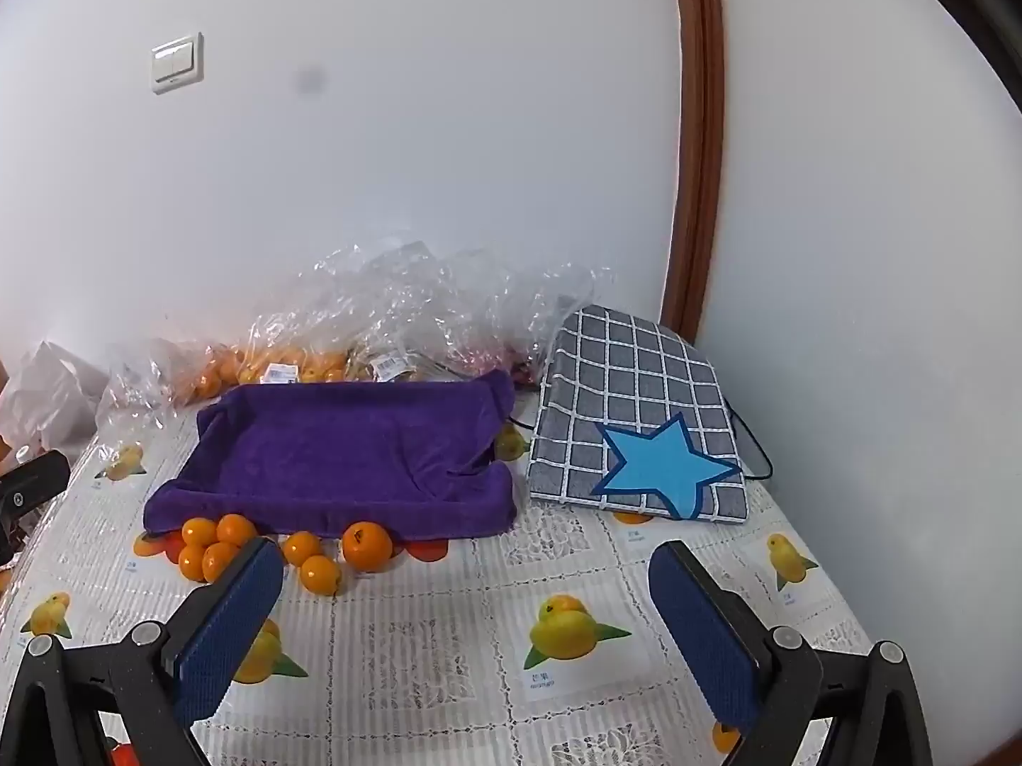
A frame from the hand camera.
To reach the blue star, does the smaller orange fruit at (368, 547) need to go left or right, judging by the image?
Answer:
Right
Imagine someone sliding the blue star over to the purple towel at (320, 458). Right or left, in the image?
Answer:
Left
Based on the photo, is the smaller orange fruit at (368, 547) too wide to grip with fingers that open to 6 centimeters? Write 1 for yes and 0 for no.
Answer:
0
